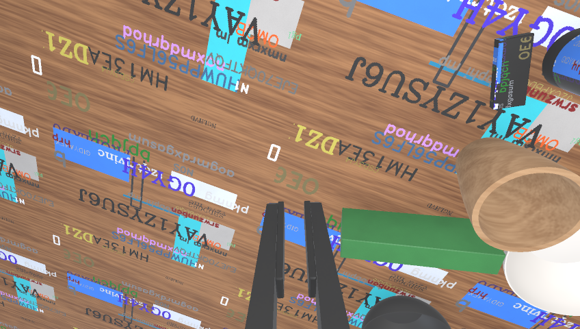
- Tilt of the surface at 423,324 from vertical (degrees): 49°
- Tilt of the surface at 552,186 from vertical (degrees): 8°
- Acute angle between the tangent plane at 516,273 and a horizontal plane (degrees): 47°
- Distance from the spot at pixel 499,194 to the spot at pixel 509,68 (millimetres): 115 mm
